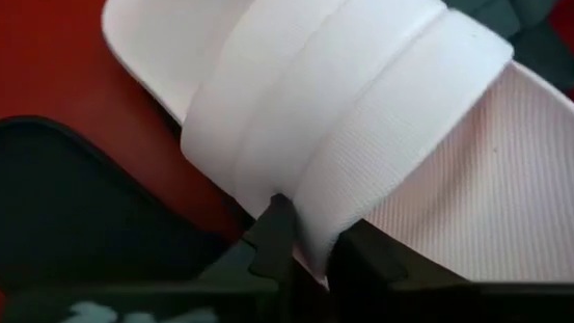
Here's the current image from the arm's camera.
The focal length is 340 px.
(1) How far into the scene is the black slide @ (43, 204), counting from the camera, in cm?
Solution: 18.2 centimeters
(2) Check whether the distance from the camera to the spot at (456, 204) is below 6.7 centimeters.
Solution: no
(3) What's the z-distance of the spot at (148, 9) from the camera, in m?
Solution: 0.164 meters
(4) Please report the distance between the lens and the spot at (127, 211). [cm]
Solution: 19.9 centimeters
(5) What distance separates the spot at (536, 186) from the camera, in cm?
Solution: 11.5 centimeters
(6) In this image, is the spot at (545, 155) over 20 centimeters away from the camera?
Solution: no
